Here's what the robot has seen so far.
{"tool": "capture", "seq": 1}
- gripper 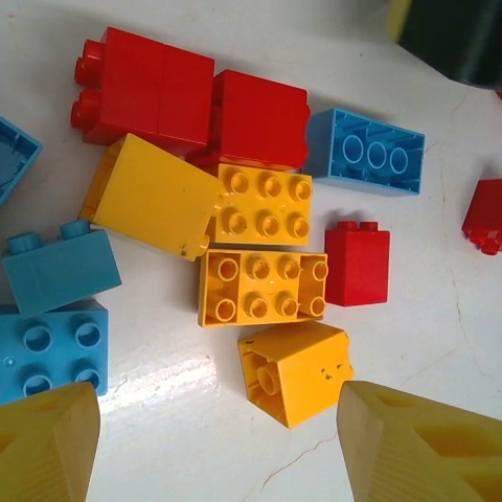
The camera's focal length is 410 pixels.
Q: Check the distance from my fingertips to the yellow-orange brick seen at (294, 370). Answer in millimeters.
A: 85 millimeters
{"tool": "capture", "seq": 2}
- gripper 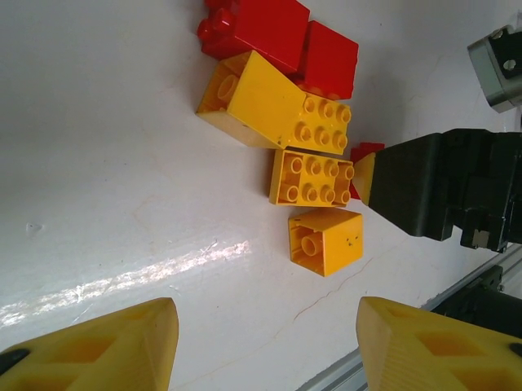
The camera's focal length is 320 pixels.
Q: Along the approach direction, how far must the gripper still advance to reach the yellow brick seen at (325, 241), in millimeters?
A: 93 millimeters
